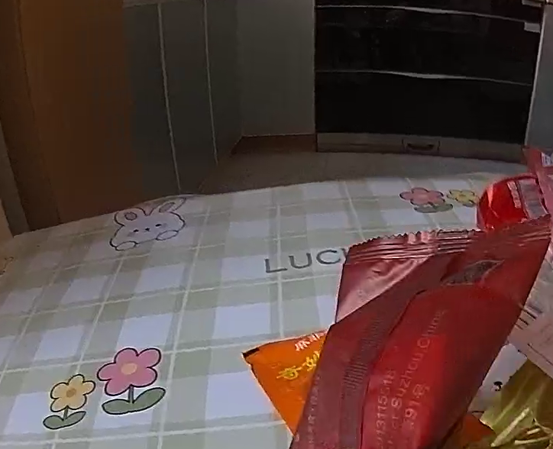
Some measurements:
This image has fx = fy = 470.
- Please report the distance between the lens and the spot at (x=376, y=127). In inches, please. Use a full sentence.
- The spot at (x=376, y=127) appears at a camera distance of 79 inches.
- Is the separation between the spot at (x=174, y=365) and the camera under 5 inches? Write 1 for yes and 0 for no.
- 0
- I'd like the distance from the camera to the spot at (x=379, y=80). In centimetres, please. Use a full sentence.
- Looking through the camera, the spot at (x=379, y=80) is about 190 centimetres away.
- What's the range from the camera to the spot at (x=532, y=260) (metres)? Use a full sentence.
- The spot at (x=532, y=260) has a depth from the camera of 0.13 metres.
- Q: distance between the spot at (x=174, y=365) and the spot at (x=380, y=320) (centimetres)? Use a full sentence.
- The direct distance between the spot at (x=174, y=365) and the spot at (x=380, y=320) works out to 16 centimetres.
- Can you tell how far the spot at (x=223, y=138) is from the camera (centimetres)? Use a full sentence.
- The camera is separated from the spot at (x=223, y=138) by 182 centimetres.
